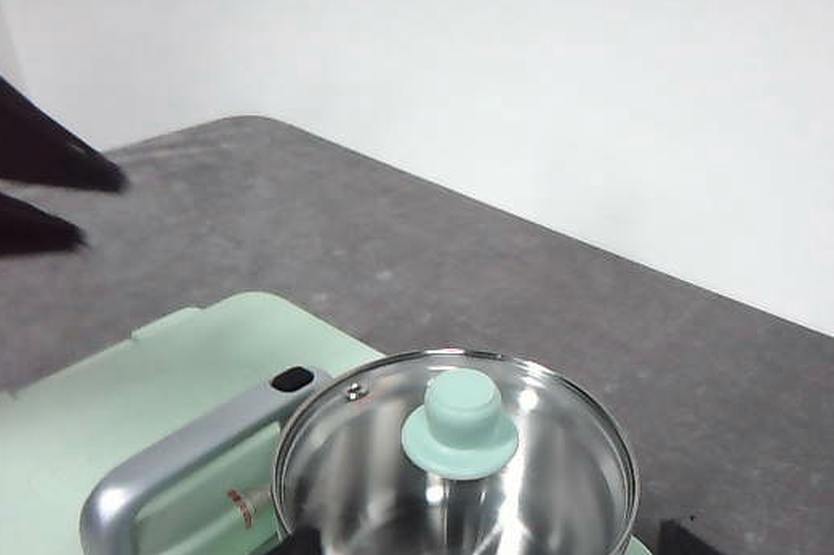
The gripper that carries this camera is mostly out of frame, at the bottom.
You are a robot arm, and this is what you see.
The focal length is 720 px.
**hmm, the steel handle near 168,466... left of my hand or right?**
left

**From the tips of the fingers, how far forward along the approach axis is the steel handle near 168,466? Answer in m.**
0.181m

